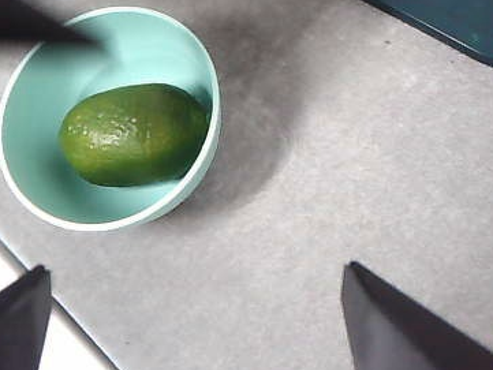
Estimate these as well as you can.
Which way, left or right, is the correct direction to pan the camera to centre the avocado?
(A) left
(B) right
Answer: (A) left
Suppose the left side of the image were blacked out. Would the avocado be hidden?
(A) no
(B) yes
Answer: (B) yes
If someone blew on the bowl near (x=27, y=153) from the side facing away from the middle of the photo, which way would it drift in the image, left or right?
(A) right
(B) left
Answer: (A) right
